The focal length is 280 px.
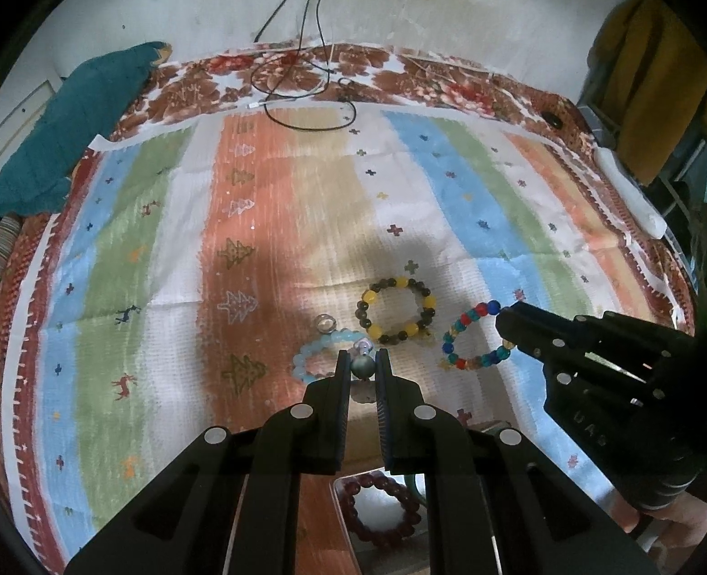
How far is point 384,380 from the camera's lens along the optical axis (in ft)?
0.318

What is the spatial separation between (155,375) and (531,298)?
1.442 feet

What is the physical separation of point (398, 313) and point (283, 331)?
0.116m

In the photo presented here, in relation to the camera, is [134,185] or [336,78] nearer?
[134,185]

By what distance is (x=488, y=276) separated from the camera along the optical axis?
312 mm

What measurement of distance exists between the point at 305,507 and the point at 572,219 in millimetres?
644

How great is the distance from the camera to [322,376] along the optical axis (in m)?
0.237

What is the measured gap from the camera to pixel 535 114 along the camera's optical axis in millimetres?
664

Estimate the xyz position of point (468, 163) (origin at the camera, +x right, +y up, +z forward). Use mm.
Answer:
(211, 230, 447)

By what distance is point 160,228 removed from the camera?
288 millimetres

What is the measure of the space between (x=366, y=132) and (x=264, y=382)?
16.92 inches

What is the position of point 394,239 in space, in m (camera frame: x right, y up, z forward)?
(0.049, 0.057, 0.326)

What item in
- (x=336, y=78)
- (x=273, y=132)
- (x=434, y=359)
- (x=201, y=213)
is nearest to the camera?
(x=434, y=359)

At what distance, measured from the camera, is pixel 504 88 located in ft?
2.199

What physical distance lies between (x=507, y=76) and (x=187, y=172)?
1.091m

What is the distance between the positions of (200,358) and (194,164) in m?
0.302

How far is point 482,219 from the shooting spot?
36.9 centimetres

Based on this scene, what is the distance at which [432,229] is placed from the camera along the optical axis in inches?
13.44

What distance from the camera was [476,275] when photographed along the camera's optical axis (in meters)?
0.310

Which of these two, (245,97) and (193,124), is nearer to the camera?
(193,124)

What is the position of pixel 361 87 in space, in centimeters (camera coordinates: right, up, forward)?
(1.5, 47.9, 54.5)

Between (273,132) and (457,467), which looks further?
(273,132)

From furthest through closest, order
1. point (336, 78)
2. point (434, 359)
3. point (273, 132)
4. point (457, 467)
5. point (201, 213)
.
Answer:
1. point (336, 78)
2. point (273, 132)
3. point (201, 213)
4. point (434, 359)
5. point (457, 467)
